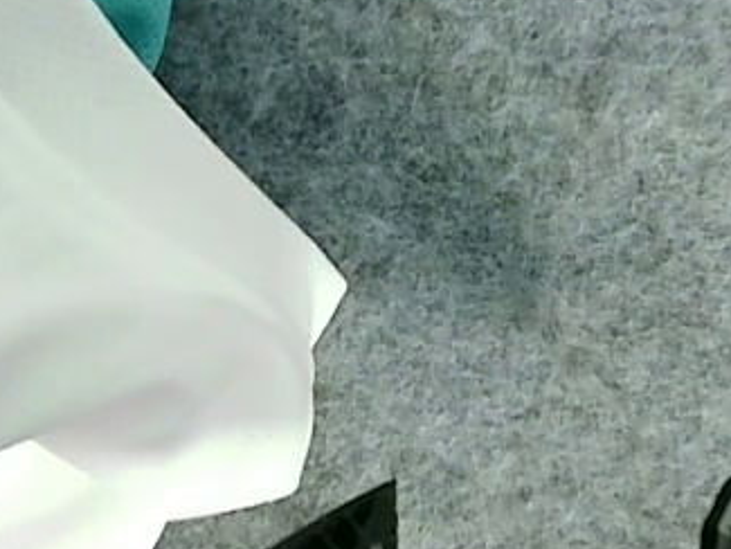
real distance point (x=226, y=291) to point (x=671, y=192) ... 66 mm
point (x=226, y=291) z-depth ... 115 mm
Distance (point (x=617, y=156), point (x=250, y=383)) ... 61 mm
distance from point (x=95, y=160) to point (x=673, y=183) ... 77 mm
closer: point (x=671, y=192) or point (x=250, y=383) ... point (x=250, y=383)
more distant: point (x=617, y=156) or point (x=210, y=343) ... point (x=617, y=156)
